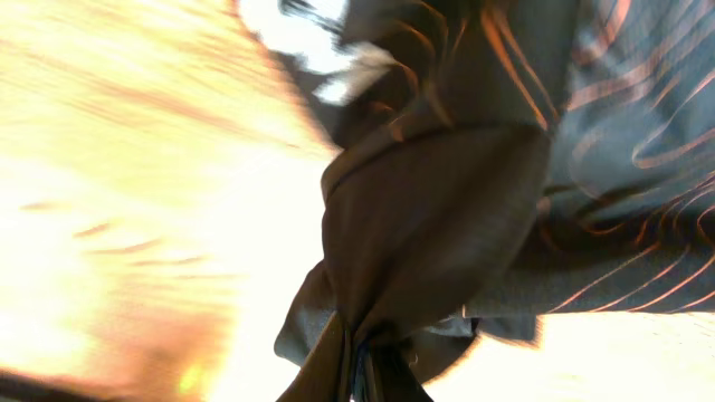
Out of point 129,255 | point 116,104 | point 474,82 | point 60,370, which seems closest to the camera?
point 474,82

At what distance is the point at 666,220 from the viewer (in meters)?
0.181

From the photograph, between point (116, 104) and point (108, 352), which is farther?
point (108, 352)

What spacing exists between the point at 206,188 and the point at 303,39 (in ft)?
0.312

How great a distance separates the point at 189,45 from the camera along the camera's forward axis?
16.0 centimetres

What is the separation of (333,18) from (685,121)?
0.157 metres

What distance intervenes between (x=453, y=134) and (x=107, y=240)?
0.699 feet

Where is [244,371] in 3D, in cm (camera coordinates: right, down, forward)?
(-8.7, 12.9, 27.4)

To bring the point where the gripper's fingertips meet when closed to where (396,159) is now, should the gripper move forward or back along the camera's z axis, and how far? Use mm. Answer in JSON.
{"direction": "forward", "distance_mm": 71}

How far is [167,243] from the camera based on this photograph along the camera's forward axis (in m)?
0.219

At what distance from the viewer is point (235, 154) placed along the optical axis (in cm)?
18.5

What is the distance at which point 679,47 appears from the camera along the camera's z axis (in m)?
0.142

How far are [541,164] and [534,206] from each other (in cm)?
2.2

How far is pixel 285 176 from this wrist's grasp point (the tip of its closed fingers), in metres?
0.111

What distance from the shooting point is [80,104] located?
7.03 inches

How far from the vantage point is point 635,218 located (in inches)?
7.17

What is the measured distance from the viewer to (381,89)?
0.162 m

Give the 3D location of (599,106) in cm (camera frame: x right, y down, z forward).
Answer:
(10.5, -4.2, 15.7)

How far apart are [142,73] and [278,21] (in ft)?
0.233

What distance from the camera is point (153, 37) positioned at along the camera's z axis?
0.524ft

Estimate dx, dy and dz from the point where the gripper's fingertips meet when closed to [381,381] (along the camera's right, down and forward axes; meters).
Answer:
(0.005, -0.004, -0.035)

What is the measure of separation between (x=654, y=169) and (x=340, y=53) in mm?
154

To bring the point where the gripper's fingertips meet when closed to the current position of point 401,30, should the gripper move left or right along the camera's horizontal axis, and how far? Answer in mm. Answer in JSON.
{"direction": "right", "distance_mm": 19}

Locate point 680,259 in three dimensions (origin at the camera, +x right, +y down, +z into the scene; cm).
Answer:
(16.7, 3.0, 18.6)

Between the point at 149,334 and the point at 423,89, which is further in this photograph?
the point at 149,334

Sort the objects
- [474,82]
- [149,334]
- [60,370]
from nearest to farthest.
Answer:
[474,82]
[149,334]
[60,370]

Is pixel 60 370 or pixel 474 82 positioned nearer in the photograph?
pixel 474 82
